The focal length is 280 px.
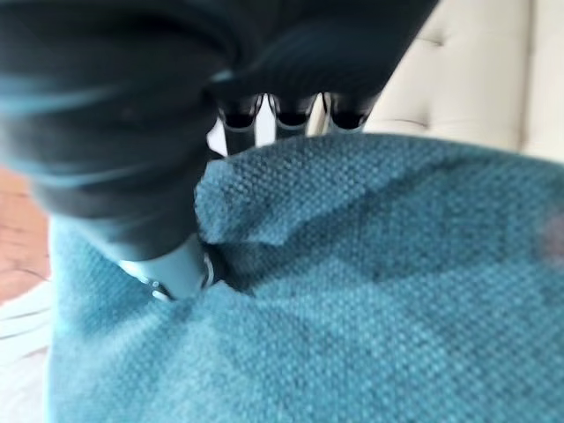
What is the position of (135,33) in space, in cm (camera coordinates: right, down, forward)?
(-1.9, -2.7, 4.0)

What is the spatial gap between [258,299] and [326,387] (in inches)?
1.19

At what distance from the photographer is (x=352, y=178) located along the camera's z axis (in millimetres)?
83

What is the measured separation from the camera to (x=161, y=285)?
80 millimetres

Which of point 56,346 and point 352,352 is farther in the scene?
point 56,346

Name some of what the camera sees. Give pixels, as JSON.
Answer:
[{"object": "cloth", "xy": [353, 292]}]

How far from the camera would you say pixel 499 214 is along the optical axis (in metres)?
0.074

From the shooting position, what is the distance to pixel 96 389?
0.094 metres

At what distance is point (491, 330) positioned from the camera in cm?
6.9

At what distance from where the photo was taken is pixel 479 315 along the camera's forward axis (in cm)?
7.0

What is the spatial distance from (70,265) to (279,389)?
3.33 inches

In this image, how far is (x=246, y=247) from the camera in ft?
0.292

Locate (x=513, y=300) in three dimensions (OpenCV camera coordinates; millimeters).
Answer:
(61, 19, 69)

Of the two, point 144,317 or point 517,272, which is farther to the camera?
point 144,317

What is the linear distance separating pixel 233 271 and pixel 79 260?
0.189 ft

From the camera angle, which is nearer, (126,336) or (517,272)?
(517,272)

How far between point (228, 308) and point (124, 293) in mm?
40

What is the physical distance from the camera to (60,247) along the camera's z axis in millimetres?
103
